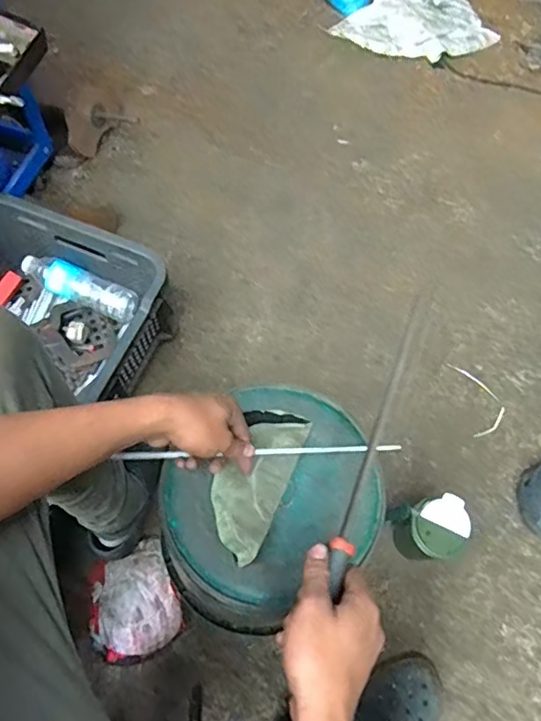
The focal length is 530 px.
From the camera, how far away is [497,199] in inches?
48.56

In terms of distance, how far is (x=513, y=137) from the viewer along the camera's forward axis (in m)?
1.308

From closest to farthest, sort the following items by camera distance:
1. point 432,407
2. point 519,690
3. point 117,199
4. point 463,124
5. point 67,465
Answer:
1. point 67,465
2. point 519,690
3. point 432,407
4. point 117,199
5. point 463,124

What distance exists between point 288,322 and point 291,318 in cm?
1.3

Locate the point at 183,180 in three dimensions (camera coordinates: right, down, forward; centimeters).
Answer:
(-19.6, -40.5, 118.9)

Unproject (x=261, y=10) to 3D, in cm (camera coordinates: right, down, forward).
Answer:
(-2.6, -98.0, 147.5)

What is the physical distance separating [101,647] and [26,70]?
0.886 metres

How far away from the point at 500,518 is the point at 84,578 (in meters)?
0.699

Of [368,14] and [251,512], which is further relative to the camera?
[368,14]

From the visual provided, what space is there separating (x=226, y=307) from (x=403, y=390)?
388mm

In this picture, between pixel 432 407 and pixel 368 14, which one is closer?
pixel 432 407

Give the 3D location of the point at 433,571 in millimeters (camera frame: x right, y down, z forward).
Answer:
(273, 354, 884)

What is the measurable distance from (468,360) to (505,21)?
1067mm

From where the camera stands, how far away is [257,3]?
4.871 ft

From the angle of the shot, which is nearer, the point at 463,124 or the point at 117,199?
the point at 117,199

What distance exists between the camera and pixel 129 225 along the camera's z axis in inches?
44.13

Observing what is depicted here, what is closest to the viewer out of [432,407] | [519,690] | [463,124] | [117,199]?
[519,690]

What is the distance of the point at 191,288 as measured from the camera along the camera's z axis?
1.079 metres

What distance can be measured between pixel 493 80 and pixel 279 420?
4.109 ft

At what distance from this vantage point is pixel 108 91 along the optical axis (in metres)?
1.250

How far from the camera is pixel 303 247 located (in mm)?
1149

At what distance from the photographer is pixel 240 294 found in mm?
1080

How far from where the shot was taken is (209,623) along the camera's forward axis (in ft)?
2.681
